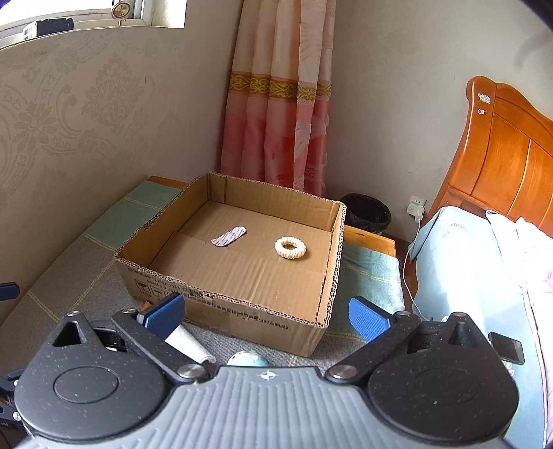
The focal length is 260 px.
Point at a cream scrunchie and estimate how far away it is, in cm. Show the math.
Position in the image: (298, 251)
Edge pixels: (274, 247), (306, 247)
Size in pixels = 306 - 274 = 32 px
Real size: about 4.7 cm
Distance = focal length * real size / size in pixels = 260 * 4.7 / 32 = 38.2 cm
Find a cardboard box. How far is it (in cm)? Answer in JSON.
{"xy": [241, 290], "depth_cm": 32.6}
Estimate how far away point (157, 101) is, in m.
0.487
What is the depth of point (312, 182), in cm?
102.2
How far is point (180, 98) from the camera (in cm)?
56.0
